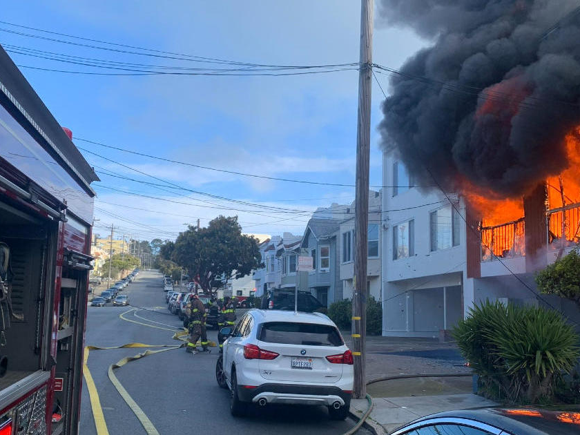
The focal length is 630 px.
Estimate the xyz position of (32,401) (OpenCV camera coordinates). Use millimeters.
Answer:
(-1673, 1198, 4071)

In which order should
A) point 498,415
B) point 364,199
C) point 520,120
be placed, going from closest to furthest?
1. point 498,415
2. point 364,199
3. point 520,120

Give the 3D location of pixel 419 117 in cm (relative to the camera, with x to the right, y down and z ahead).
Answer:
(344, -265, 1662)

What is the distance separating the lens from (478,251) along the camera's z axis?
18121 mm

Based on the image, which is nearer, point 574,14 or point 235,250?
point 574,14

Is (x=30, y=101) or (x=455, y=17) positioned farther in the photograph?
(x=455, y=17)

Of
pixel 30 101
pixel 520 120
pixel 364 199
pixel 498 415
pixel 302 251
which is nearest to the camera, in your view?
pixel 498 415

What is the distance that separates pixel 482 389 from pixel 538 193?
6156 millimetres

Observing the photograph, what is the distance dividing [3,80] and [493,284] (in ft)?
54.8

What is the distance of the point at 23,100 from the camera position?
150 inches

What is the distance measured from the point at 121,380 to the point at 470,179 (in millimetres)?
9461

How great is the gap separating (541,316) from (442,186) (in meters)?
7.88

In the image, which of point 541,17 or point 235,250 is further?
point 235,250

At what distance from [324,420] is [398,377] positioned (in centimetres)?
373

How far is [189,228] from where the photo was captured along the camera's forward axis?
48.4 metres

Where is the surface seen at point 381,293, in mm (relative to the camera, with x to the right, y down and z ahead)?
(4039, 3368, 27633)

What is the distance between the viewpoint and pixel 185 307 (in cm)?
3015

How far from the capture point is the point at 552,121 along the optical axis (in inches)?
516

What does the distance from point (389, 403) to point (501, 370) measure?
1.88 meters

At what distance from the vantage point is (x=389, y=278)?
26.3 m

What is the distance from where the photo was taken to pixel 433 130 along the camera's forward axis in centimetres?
1613

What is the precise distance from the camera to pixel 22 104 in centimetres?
377

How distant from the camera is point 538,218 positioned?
49.2 feet
